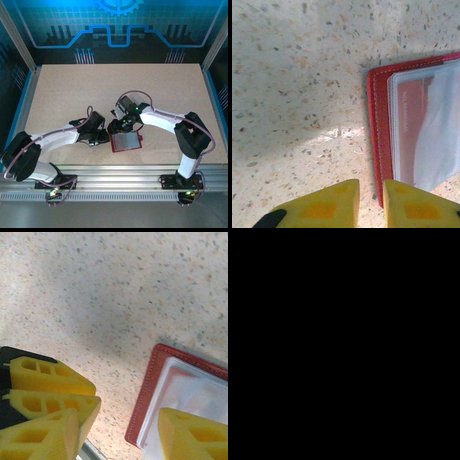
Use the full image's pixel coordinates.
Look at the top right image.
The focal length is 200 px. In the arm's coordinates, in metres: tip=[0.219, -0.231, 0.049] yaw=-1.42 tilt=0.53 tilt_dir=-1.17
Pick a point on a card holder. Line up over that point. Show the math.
Card holder: at (379, 121)
Spot straight below the gripper: (340, 151)
Offset right in the picture ≈ 0.024 m
Offset up in the picture ≈ 0.019 m
Picture right, in the arm's axes = (cos(yaw), sin(yaw)) = (cos(-1.42), sin(-1.42)) = (0.150, -0.989)
Picture up, in the arm's axes = (-sin(yaw), cos(yaw)) = (0.989, 0.150)
Move = offset right × picture right + offset up × picture up = 0.024 × (0.150, -0.989) + 0.019 × (0.989, 0.150) = (0.022, -0.021) m
Target = tip + move = (0.219, -0.231) + (0.022, -0.021) = (0.241, -0.252) m
Distance to move = √(0.022² + (-0.021)²) = 0.030 m
Lined up before the move (within 0.02 m)? 0.030 ≥ 0.02, so no
